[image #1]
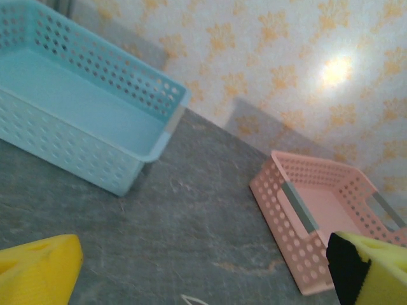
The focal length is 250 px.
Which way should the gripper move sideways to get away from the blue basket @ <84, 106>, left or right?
right
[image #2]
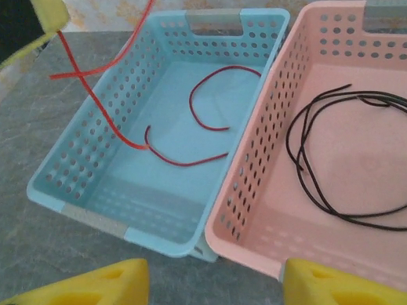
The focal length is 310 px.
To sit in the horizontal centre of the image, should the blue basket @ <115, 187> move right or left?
right
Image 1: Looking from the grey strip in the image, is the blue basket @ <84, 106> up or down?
up
